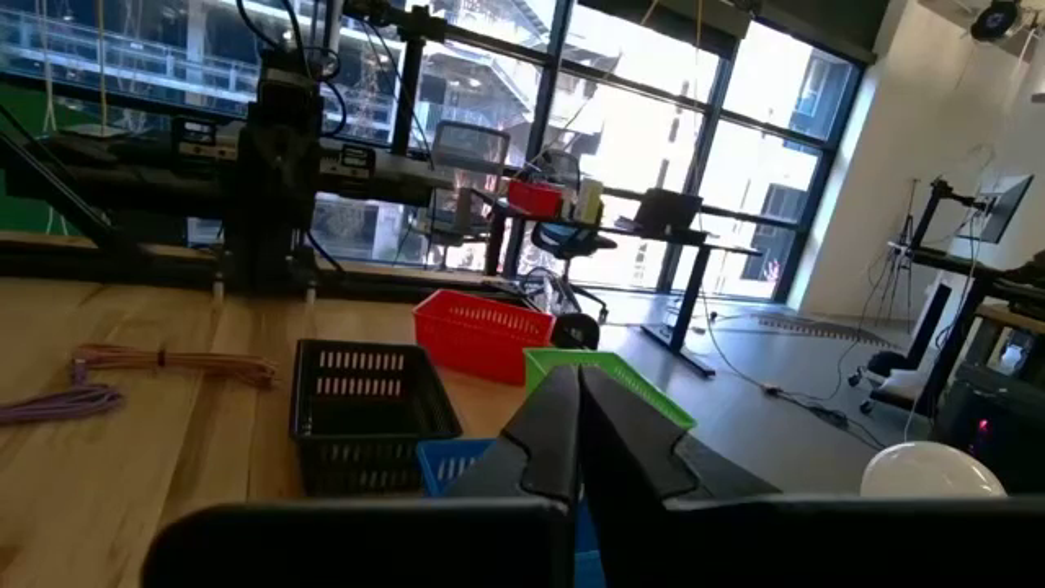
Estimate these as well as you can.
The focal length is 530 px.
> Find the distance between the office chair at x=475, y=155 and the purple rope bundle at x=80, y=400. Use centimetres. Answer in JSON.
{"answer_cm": 329.1}
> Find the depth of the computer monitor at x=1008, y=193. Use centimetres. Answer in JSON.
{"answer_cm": 279.7}
